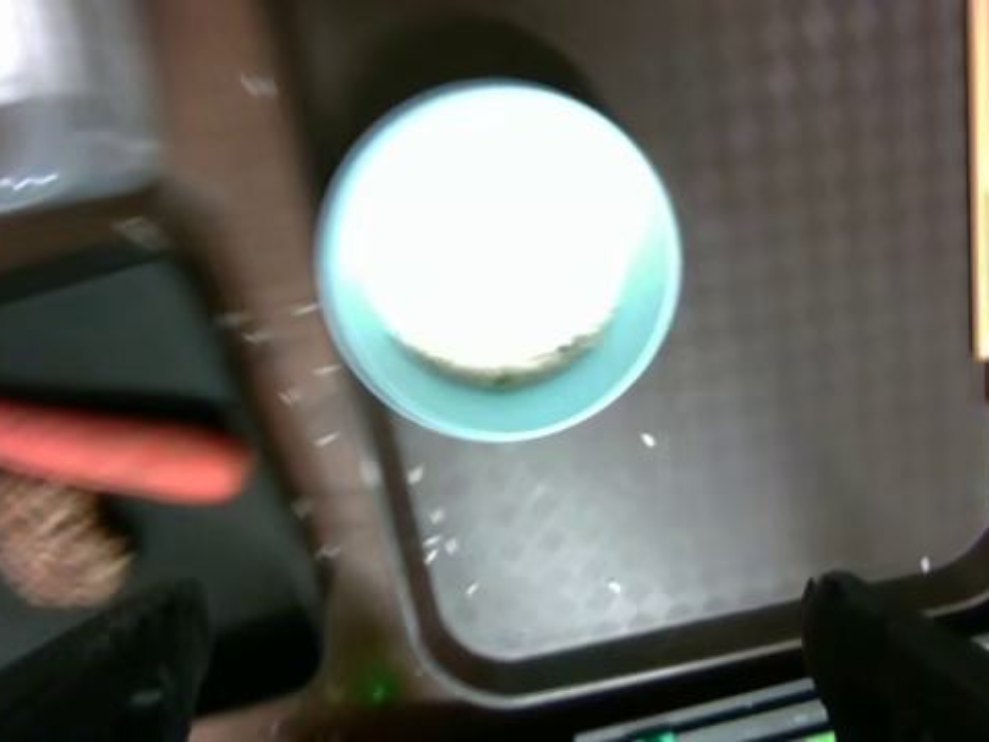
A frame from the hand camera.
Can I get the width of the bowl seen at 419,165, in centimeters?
12.5 cm.
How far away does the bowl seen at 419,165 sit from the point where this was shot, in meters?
0.229 m.
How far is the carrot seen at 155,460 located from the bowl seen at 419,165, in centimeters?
15.0 cm.
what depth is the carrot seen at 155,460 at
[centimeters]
25.5 cm.
